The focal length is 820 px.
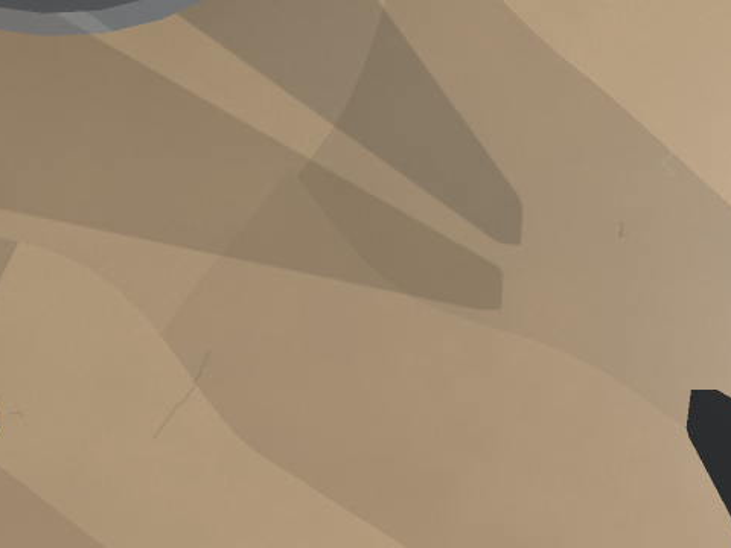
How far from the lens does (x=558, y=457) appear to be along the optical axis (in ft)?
0.526

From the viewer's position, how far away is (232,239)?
0.495 ft

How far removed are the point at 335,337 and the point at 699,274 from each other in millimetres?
67

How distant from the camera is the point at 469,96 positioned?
0.139 meters

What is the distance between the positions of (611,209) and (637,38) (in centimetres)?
2.9

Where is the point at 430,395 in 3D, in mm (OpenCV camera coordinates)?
(13, 23, 158)

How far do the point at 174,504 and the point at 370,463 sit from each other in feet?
0.140

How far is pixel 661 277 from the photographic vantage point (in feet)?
0.481

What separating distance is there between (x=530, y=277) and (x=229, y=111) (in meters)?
0.061

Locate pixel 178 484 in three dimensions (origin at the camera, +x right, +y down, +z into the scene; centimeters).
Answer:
(-3.8, 4.3, 17.0)

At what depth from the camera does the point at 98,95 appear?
14.4cm

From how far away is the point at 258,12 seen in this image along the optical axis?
5.40 inches

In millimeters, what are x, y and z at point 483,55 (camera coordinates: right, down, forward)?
(20, -36, 136)

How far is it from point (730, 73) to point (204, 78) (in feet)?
0.289

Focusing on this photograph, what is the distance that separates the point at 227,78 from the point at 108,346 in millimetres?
58

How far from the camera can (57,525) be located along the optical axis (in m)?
0.175

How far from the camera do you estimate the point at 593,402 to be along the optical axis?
6.14 inches

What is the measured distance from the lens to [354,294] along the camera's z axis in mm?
152
